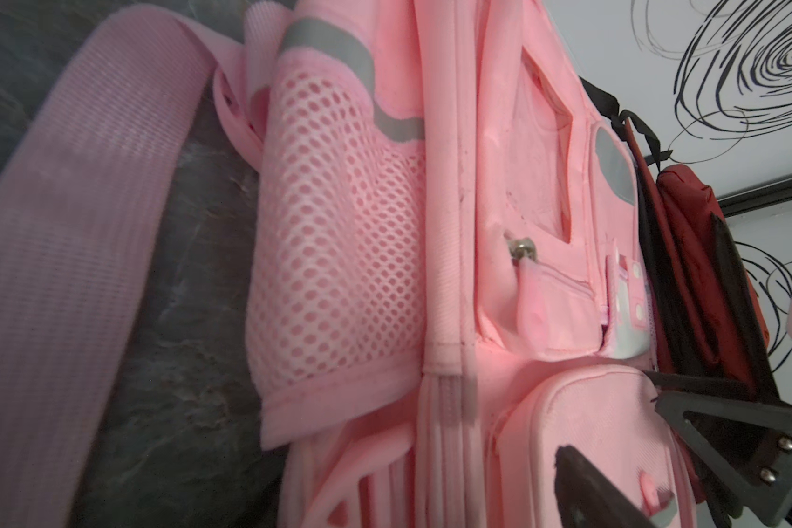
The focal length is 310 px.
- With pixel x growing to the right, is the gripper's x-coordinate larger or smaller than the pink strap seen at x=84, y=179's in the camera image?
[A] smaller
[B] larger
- B
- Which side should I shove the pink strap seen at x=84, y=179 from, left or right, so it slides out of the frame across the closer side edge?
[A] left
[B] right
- B
